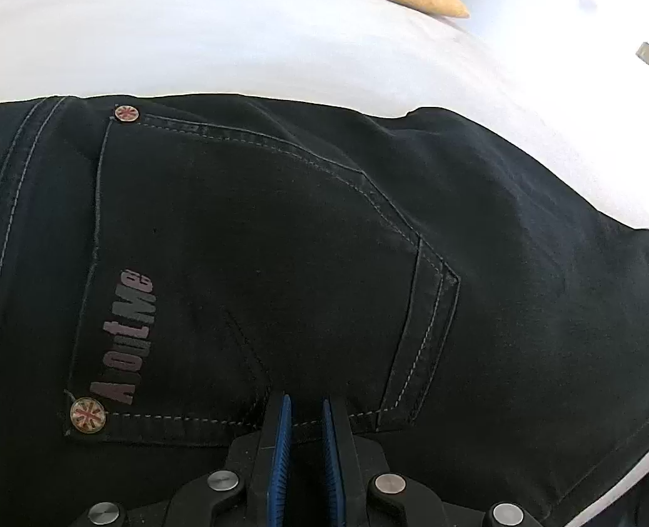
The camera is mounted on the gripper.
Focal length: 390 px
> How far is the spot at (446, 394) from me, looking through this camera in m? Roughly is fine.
Its depth is about 0.14 metres.
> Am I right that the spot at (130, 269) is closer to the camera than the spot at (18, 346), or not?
No.
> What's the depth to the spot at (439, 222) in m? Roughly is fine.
It's roughly 0.18 metres from the lens.
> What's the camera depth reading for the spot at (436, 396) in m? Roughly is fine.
The depth is 0.13 metres.
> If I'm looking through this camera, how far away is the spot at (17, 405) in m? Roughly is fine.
It's roughly 0.08 metres from the lens.
